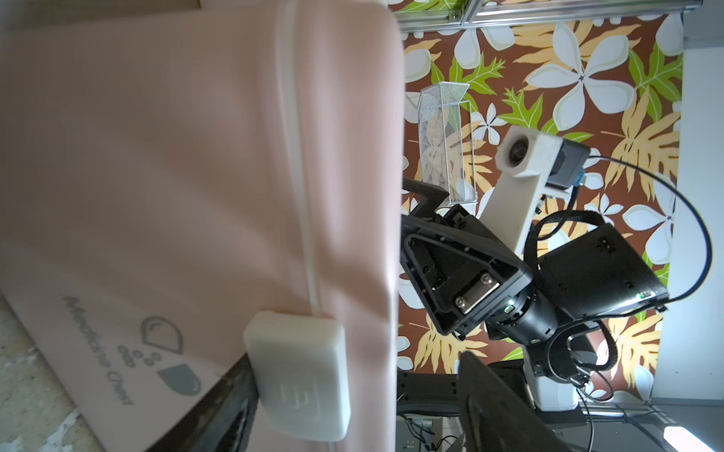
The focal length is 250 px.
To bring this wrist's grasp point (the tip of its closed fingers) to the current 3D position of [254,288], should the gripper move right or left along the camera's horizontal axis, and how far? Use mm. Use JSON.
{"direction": "left", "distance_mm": 34}

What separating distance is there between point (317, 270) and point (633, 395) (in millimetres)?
1139

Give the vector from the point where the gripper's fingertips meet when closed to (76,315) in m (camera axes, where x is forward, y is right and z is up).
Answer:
(0.000, -0.107, 0.018)

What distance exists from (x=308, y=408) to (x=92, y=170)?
93mm

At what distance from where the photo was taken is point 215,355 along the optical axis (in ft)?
0.30

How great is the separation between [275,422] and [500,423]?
71mm

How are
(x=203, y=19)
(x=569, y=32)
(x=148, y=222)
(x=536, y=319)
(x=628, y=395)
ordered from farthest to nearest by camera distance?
(x=628, y=395) > (x=569, y=32) > (x=536, y=319) > (x=148, y=222) > (x=203, y=19)

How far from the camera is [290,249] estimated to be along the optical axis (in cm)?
7.4

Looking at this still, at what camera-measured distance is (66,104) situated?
0.220ft

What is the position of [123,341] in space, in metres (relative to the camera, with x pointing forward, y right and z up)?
(0.096, -0.090, -0.042)

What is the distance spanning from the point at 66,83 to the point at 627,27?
1.06 m

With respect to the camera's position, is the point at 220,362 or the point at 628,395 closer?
the point at 220,362

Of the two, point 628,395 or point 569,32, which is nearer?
point 569,32

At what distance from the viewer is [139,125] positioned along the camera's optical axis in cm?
6.6

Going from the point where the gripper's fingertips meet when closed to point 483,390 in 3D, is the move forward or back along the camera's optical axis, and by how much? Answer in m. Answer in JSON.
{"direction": "back", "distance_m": 0.017}

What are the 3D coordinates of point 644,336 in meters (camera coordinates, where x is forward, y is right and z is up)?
(0.712, 0.800, -0.299)

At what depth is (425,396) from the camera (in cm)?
44.2

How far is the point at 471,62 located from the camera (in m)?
0.69

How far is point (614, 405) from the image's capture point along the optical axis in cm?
73.7

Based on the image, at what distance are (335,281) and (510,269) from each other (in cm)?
11.7

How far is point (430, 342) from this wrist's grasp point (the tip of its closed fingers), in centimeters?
76.5

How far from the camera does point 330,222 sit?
0.07 m

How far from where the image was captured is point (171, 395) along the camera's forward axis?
0.10m

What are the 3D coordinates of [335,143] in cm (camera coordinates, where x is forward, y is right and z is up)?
(6.2, -0.6, 1.8)

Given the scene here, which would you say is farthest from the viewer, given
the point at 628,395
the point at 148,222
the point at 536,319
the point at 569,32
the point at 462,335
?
the point at 628,395

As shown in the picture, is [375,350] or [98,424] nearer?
[375,350]

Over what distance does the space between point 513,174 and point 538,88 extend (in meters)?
0.70
